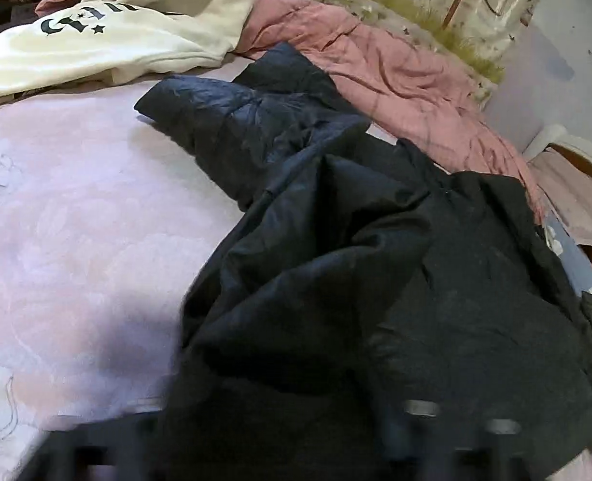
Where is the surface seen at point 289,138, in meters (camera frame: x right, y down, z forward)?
(-0.003, -0.067, 0.188)

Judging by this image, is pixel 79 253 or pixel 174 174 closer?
pixel 79 253

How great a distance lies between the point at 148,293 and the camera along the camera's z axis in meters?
0.12

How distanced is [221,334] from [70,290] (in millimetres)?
73

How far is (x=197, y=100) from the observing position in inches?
7.50

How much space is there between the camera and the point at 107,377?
8.4 centimetres

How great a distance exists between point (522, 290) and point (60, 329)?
0.39 metres

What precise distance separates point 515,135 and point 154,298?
5.580 ft

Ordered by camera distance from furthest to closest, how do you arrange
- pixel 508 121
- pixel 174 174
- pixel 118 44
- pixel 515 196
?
1. pixel 508 121
2. pixel 515 196
3. pixel 118 44
4. pixel 174 174

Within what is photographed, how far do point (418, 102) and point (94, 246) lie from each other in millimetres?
659

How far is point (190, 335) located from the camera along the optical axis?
0.352ft

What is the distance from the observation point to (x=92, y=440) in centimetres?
5.3

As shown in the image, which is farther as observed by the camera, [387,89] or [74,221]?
[387,89]

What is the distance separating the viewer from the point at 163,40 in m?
0.28

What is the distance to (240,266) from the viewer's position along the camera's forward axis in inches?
4.30

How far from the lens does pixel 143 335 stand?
0.335 feet

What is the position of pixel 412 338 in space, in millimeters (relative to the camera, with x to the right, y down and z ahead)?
(63, 51, 144)

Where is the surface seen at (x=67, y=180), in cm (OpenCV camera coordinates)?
(-13.4, -4.0, 13.6)

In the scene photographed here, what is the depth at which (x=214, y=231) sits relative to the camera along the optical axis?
0.16 meters

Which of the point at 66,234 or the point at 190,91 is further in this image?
the point at 190,91

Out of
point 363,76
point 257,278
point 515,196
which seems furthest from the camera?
point 363,76

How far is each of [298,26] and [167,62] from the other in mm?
368

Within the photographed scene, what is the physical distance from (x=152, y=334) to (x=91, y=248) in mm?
54
